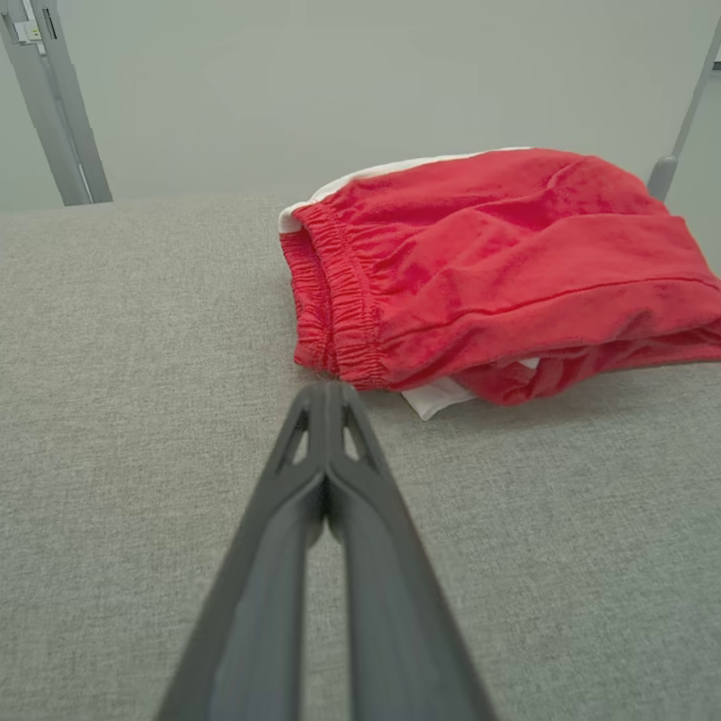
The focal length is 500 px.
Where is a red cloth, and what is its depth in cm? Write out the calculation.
Location: (493, 258)
Endpoints: (298, 316), (694, 241)
Span in the image = sqrt((694 - 298)**2 + (316 - 241)**2) = 403 px
Physical span ~ 17.1 cm
Distance = focal length * physical span / span in the image = 500 * 17.1 / 403 = 21.2 cm
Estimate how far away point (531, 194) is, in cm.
24.7
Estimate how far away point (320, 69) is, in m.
0.686
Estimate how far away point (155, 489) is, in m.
0.200
